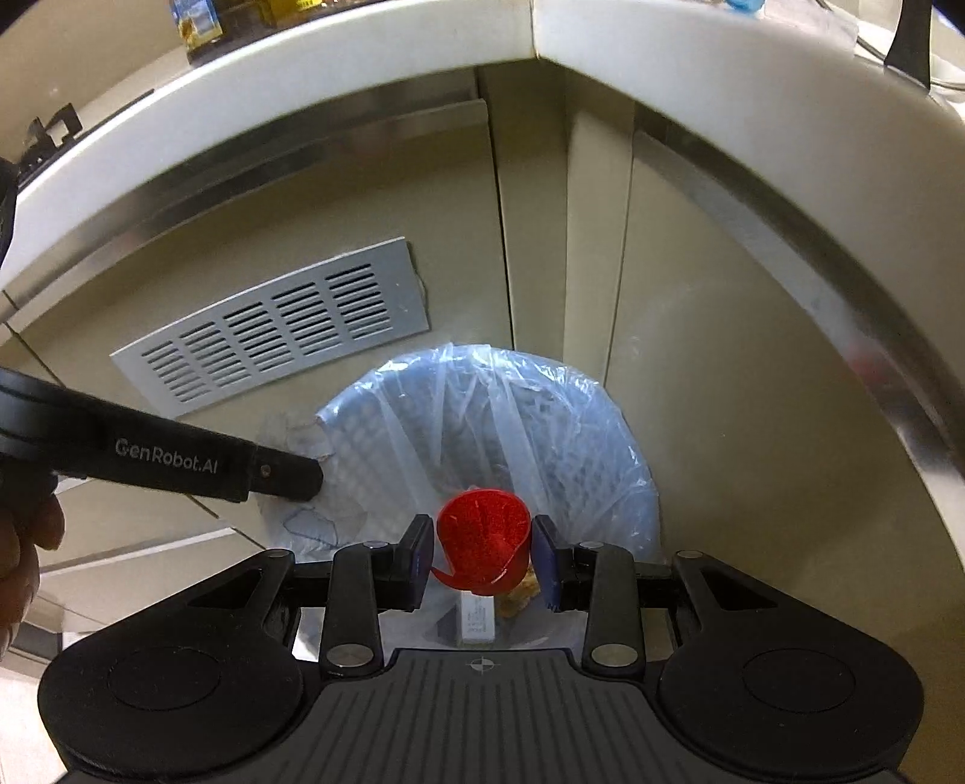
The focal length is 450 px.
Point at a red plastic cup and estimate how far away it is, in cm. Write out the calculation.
Position in the image: (483, 540)
Opposite edges: (478, 595), (487, 488)
Size in pixels = √((487 − 478)² + (595 − 488)²) = 107 px
True size ≈ 3.5 cm
Distance from the camera = focal length × true size ÷ size in pixels = 450 × 3.5 ÷ 107 = 14.7 cm
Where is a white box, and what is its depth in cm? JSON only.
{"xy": [480, 622], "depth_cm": 28.9}
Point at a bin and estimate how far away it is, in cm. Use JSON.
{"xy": [591, 435], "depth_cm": 29.6}
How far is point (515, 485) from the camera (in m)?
0.385
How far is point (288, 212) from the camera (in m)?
0.217
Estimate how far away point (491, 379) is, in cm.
32.4
